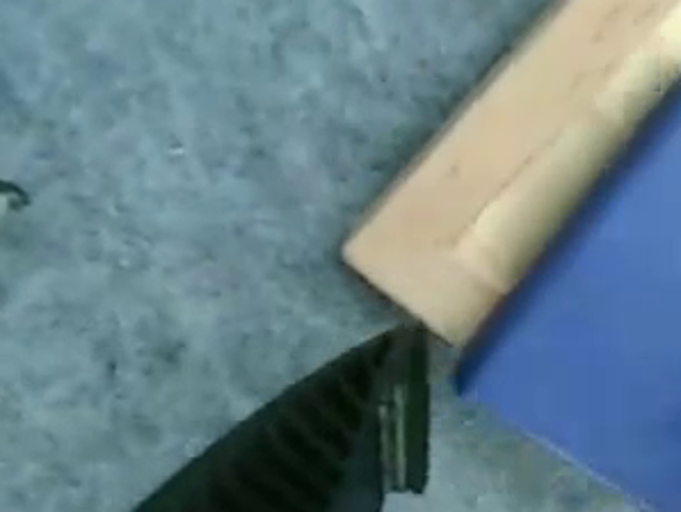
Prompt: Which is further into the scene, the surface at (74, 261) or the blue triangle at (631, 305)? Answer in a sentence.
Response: The surface at (74, 261) lies farther out.

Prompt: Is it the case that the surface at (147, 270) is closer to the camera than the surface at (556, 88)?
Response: no

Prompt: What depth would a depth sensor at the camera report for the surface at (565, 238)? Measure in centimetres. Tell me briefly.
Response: 11 cm or so.

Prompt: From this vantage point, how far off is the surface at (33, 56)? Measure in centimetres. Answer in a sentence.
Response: That's 13 cm.

